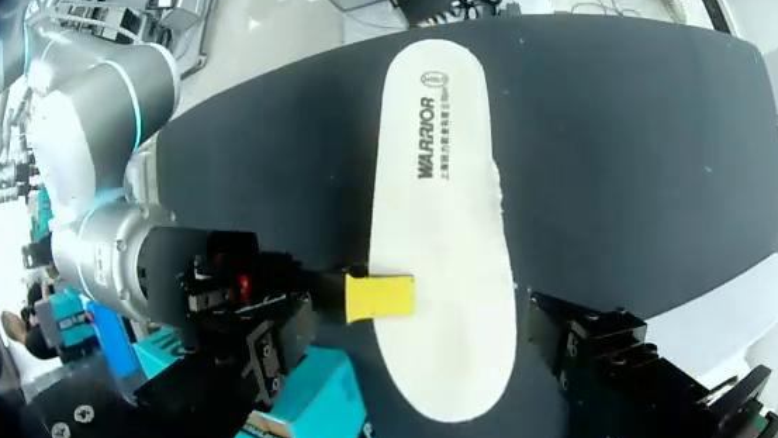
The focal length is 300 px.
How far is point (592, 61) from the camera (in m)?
0.277
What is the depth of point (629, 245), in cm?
28.2
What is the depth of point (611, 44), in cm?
26.9
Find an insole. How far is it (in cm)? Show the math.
Pixel: (448, 355)
Endpoints: (371, 237), (503, 225)
Span in pixels = √((503 - 371)² + (237 - 225)²) = 133 px
Physical span ≈ 7.5 cm
Depth = focal length · physical span / span in pixels = 300 · 7.5 / 133 = 16.9 cm
